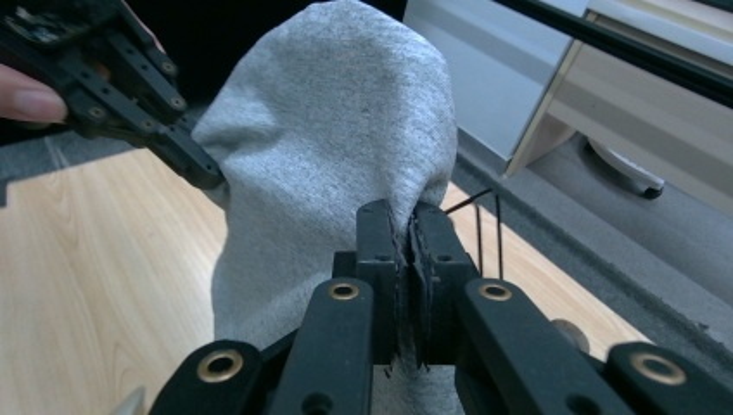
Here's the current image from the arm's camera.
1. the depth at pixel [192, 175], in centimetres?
20.8
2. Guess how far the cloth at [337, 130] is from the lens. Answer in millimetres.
146
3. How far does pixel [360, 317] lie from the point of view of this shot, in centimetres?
6.3
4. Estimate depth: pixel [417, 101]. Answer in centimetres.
11.9
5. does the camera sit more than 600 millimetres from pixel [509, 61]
yep
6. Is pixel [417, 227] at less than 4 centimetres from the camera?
nope
